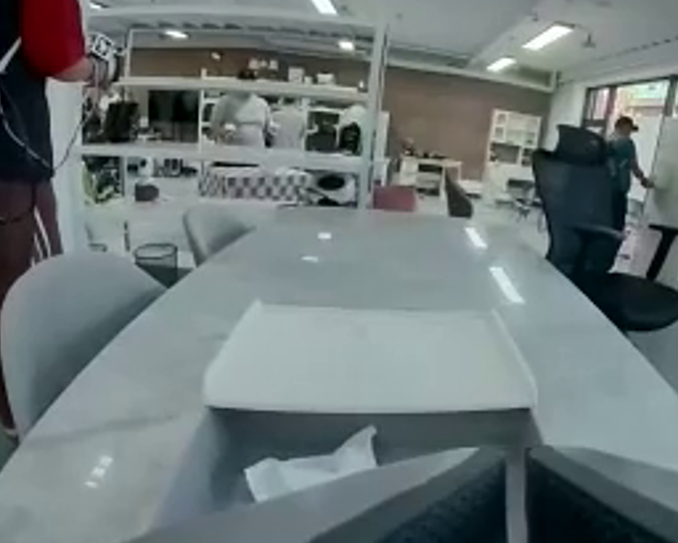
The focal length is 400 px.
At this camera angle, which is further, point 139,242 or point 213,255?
point 139,242

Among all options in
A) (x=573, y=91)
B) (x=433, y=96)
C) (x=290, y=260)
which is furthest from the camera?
(x=433, y=96)

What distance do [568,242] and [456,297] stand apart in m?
1.05

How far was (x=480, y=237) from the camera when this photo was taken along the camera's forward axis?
1002 mm

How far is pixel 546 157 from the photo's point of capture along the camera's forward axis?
1.45 m

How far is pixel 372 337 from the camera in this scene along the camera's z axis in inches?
14.57

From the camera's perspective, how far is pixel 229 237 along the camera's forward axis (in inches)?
37.96

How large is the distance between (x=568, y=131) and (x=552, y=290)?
3.815 ft

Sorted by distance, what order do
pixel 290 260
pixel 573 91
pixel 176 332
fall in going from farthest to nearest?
pixel 573 91, pixel 290 260, pixel 176 332

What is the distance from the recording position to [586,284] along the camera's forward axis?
1350mm

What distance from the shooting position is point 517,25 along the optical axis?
12.391 ft

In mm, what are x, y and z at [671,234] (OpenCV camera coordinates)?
(1378, -156, 1284)

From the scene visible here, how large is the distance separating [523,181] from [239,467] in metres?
4.69

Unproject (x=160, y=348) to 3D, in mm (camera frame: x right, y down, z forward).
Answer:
(-208, 86, 486)

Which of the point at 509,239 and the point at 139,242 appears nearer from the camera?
the point at 509,239

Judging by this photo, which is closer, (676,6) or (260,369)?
(260,369)

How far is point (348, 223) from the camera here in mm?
1075

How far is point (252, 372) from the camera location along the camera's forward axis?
32.0cm

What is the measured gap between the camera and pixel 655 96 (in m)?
3.32

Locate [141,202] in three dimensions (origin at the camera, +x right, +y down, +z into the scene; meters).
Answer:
(-1.310, -0.428, 2.745)

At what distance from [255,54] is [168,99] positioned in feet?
4.23

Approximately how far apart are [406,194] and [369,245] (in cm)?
214.6

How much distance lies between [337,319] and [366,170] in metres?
2.02
